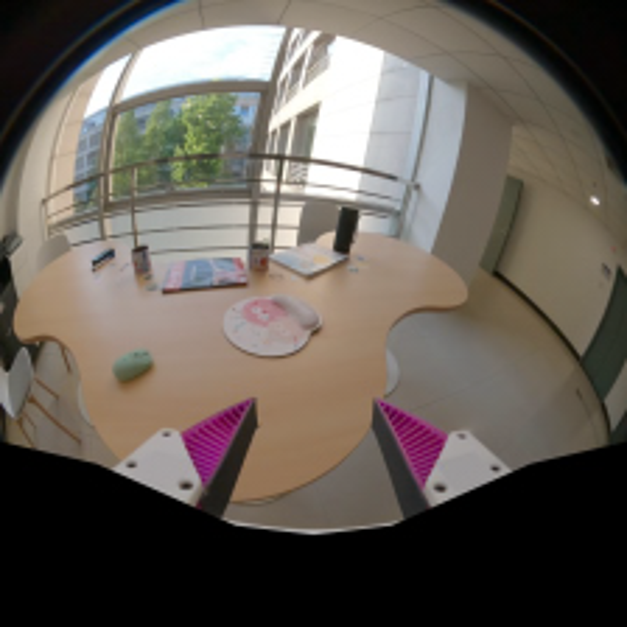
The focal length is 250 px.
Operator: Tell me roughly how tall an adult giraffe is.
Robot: An adult giraffe is roughly 4.5 to 5.5 metres tall.
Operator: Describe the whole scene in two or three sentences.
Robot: A gripper with two magenta-lined fingers faces a curvy light wooden table holding several small items, including a round pinkish mat and a book or magazine. Behind the table is a metal railing in front of a large window, with green trees and buildings outside. A hallway with a pale floor runs off to the right.
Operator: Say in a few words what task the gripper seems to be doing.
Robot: Probably tidying or moving desk items
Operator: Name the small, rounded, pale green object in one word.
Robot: Mouse
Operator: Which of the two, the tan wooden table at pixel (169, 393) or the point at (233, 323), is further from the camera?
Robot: The point at (233, 323)
